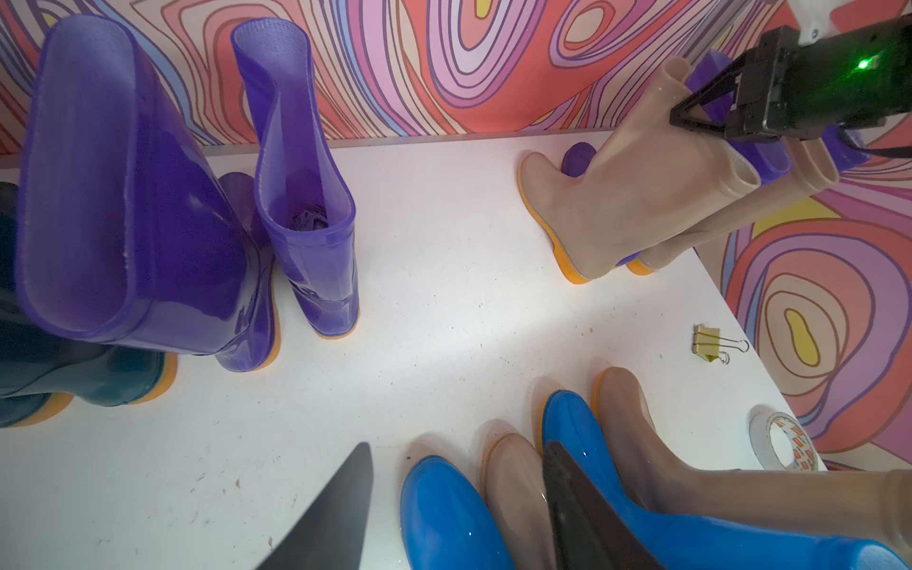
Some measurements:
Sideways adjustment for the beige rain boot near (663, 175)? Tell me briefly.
Roughly 0.227 metres to the right.

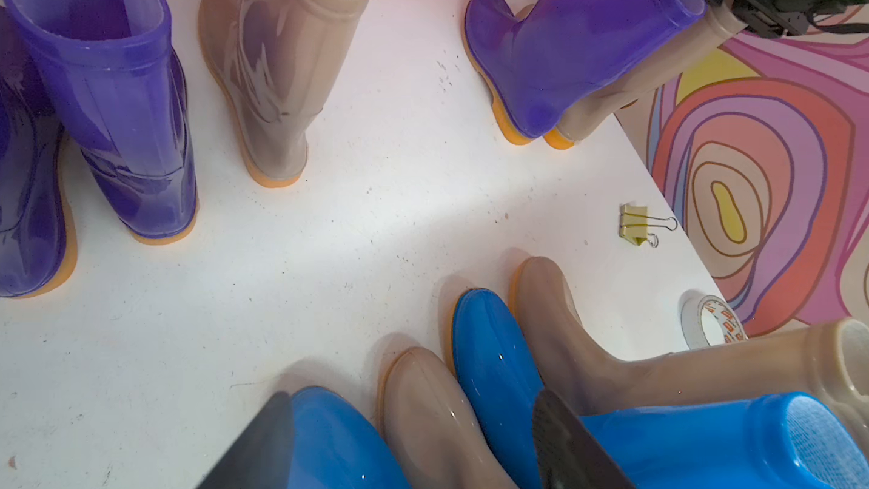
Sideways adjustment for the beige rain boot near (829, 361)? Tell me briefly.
Roughly 0.233 metres to the right.

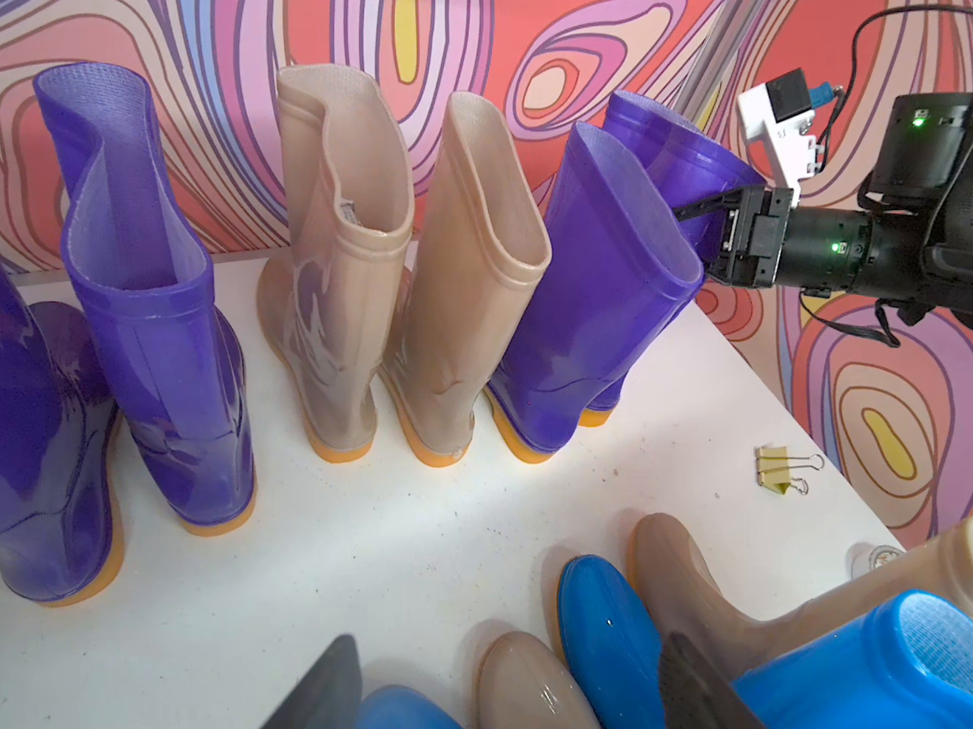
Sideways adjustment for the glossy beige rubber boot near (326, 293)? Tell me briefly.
Roughly 0.109 metres to the left.

